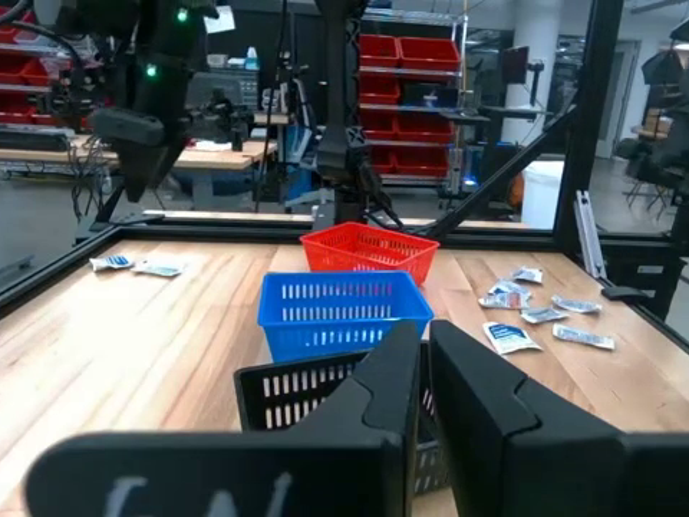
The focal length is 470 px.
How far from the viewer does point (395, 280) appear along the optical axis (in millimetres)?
493

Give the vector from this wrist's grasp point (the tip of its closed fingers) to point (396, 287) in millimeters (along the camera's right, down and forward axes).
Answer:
(37, 11, 384)

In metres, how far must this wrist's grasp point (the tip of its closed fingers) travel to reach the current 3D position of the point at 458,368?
0.030

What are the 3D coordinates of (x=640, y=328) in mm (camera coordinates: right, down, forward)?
(348, 82, 514)

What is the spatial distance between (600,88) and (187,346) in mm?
662

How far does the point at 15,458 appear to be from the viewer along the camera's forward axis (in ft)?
1.106

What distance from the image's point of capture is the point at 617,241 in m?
0.683

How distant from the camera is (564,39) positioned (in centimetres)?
291.8

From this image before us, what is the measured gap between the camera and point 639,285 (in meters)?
0.687

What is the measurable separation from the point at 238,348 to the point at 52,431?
0.164m

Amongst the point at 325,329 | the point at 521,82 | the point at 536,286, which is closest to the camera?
the point at 325,329

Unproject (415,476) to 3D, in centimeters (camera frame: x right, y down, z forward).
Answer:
(4.4, 13.5, 28.4)

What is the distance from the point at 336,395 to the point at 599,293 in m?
0.641

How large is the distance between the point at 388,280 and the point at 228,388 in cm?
19.1

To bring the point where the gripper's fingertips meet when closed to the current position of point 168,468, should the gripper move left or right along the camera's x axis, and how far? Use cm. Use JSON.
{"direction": "left", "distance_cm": 3.3}

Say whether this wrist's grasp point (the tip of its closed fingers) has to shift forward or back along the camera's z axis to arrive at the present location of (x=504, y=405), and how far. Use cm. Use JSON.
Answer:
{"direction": "back", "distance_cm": 4.4}

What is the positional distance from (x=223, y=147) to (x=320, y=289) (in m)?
1.632

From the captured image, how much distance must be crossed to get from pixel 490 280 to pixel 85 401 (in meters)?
0.494

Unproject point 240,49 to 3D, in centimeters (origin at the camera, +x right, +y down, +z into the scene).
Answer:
(-56.4, -114.4, 260.2)

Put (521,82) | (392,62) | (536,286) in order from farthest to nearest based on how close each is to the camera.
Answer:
(521,82) → (392,62) → (536,286)

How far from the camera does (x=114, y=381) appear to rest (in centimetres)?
42.2

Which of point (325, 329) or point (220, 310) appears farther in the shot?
point (220, 310)

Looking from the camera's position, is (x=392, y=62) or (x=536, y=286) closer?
(x=536, y=286)

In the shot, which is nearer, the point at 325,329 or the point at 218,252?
the point at 325,329

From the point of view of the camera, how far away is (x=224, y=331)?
0.510 meters

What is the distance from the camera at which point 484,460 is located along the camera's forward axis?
0.219 ft

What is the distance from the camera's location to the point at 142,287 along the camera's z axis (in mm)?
608
